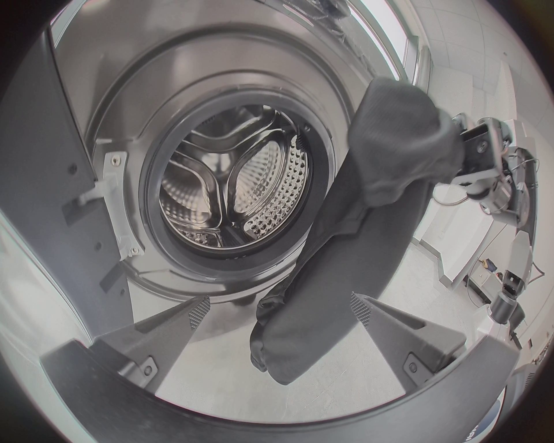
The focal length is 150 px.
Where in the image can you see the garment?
(346, 248)

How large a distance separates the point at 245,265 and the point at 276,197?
1.056 ft

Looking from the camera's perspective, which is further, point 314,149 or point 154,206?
point 314,149

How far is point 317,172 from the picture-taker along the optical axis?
28.8cm

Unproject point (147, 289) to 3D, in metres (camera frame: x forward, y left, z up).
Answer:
(0.176, 0.201, -0.106)

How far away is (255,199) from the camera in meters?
0.570

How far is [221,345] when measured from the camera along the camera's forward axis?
0.378m

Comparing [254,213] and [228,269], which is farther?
[254,213]

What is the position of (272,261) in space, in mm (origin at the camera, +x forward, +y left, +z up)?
(322, 9, -88)

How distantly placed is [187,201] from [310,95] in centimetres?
43.2

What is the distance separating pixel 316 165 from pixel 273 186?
0.305 meters

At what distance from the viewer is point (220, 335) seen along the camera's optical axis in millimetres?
394

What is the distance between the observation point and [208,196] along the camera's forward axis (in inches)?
18.04

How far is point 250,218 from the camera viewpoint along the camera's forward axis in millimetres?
573

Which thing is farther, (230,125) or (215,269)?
(230,125)

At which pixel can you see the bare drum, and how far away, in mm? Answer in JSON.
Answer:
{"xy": [231, 184], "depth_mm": 470}

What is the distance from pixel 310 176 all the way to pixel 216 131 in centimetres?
28.9

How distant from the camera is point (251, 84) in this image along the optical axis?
0.123 metres

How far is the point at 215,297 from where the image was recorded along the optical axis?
0.274 m
